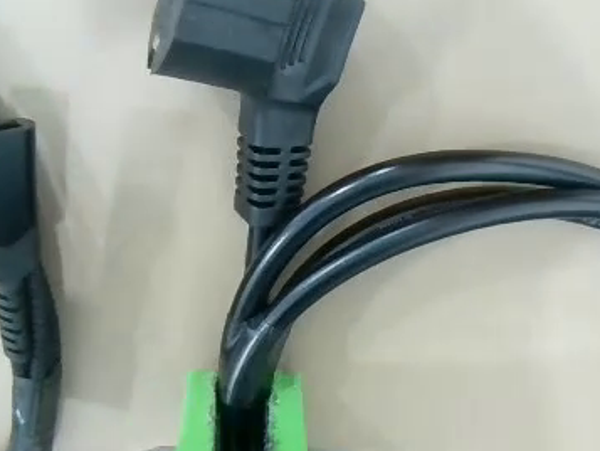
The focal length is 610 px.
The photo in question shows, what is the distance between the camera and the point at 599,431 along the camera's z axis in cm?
16.2

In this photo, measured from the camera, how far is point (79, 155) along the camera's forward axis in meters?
0.138

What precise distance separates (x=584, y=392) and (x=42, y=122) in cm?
16.1

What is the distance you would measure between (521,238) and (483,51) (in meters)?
0.047

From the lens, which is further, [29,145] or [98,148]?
[98,148]

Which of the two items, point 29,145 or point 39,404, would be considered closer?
point 29,145

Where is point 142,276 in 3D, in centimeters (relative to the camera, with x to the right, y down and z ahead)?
(-3.9, 1.2, 14.8)

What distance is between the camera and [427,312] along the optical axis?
0.150 meters

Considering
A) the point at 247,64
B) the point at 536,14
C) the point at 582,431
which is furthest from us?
the point at 582,431

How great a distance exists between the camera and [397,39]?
0.426ft

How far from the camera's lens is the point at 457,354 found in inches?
6.05

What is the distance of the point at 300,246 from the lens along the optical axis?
0.428ft

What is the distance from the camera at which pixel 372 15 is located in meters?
0.129

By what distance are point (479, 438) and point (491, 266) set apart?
0.174 ft

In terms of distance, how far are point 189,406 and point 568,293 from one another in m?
0.099

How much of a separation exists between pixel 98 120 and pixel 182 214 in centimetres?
3.0

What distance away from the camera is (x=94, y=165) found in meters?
0.139

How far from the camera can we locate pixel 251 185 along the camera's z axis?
122 mm

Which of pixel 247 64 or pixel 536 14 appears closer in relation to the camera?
pixel 247 64

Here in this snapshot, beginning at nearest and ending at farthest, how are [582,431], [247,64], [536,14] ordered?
1. [247,64]
2. [536,14]
3. [582,431]

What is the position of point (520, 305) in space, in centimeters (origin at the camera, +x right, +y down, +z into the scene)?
(5.6, 2.0, 14.9)

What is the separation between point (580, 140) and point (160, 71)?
9.7 cm

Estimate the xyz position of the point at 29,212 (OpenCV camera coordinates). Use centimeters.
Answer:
(-5.7, -0.3, 12.1)
